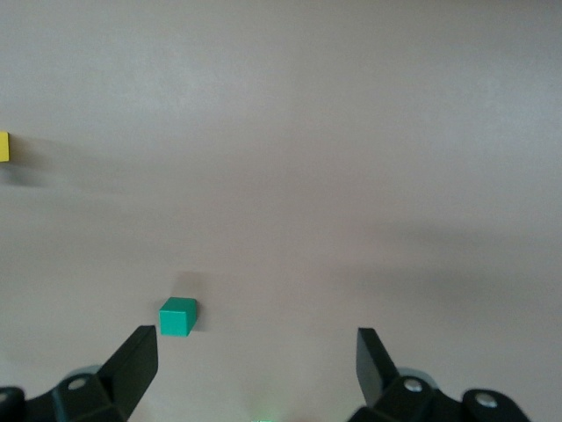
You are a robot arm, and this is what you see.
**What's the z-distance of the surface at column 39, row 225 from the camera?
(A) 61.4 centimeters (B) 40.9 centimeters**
(A) 61.4 centimeters

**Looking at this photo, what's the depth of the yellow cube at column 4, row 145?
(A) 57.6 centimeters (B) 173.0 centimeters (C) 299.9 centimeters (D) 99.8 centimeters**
(A) 57.6 centimeters

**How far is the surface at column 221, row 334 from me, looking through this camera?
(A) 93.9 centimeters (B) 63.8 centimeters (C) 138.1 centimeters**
(B) 63.8 centimeters

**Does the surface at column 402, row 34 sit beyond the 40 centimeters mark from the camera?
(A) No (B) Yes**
(B) Yes

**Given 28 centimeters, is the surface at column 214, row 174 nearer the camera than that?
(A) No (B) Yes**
(A) No

